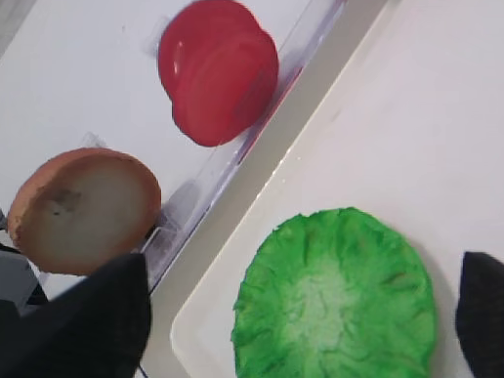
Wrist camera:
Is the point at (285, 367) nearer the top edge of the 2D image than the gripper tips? No.
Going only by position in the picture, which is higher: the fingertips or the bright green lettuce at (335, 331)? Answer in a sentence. In the picture, the fingertips appear higher than the bright green lettuce at (335, 331).
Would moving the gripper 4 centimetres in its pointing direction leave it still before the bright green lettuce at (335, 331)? yes
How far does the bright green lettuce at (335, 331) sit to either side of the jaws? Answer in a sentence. Compared with the fingertips, the bright green lettuce at (335, 331) sits off to the side by 1.7 centimetres to the right.
